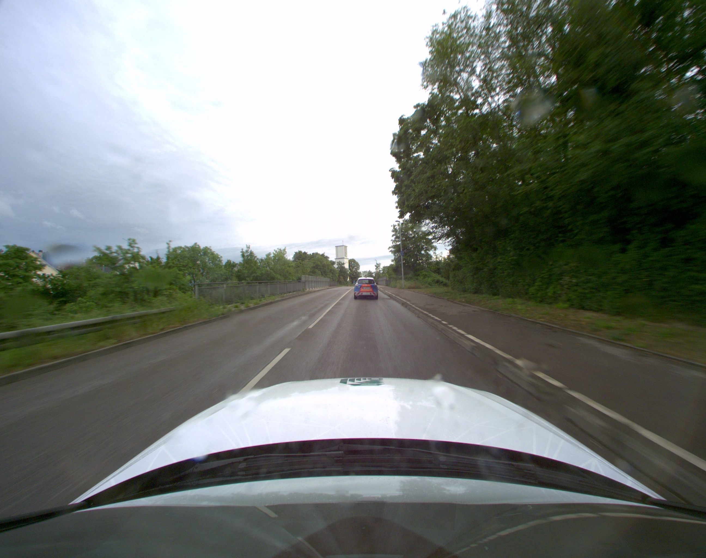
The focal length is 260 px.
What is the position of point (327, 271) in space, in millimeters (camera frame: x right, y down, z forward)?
(-7401, -1516, 64310)

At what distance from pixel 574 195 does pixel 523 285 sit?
4065mm

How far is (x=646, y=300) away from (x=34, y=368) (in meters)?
12.2

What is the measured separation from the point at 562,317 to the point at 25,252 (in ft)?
150

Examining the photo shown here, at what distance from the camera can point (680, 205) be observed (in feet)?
17.1

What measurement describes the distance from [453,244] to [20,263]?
42.8 m

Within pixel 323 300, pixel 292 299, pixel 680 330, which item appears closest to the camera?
pixel 680 330

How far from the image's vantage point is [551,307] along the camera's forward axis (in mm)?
8388

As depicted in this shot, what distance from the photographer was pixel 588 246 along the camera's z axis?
25.4 feet

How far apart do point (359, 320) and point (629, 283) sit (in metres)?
7.27

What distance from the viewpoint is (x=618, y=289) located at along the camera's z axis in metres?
6.65

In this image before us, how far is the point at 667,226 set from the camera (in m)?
5.86

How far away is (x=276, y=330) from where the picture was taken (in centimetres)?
766

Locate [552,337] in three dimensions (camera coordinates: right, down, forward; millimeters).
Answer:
(3973, 1210, 5388)

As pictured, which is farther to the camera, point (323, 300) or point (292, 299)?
point (292, 299)

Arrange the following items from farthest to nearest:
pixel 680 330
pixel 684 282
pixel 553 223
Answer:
pixel 553 223 → pixel 684 282 → pixel 680 330

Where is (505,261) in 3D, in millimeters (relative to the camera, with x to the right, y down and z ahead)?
(6350, -690, 11382)

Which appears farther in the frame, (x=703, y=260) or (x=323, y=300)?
(x=323, y=300)

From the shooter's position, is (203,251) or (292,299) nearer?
(292,299)

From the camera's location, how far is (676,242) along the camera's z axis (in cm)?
553

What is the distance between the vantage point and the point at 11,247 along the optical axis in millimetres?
27293

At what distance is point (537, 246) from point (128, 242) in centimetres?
1777

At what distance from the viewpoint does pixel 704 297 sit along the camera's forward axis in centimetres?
504
